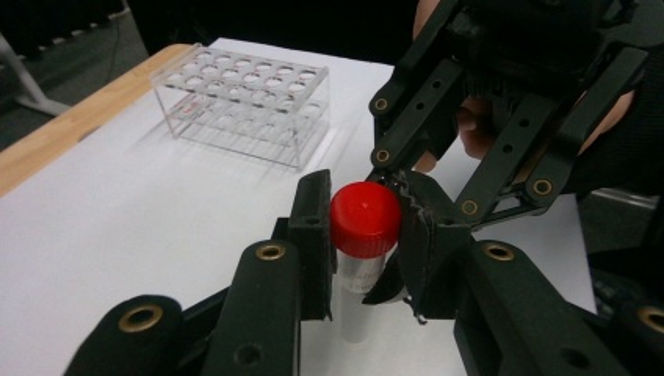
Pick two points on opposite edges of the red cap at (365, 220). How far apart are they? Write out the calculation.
True size ≈ 2.0 cm
Endpoints: (365, 182), (365, 257)
Size in pixels = 257 − 182 = 75 px
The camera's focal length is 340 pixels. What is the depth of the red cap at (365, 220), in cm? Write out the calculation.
Distance from the camera = focal length × true size ÷ size in pixels = 340 × 2.0 ÷ 75 = 9.1 cm
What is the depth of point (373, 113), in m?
0.14
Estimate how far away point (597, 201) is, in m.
1.10
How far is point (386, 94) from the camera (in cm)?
14.5
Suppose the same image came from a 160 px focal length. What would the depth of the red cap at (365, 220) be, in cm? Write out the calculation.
Distance from the camera = focal length × true size ÷ size in pixels = 160 × 2.0 ÷ 75 = 4.3 cm
